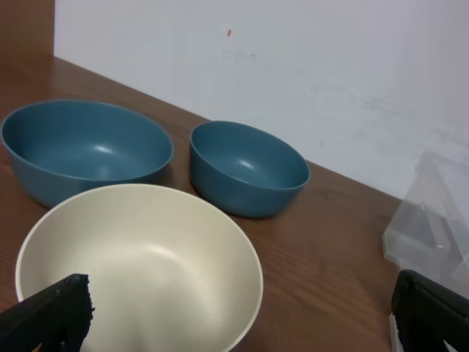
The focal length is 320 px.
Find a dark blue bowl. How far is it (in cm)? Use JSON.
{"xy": [82, 145], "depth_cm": 40.1}
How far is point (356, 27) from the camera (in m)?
0.49
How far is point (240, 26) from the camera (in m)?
0.54
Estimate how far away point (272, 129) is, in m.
0.60
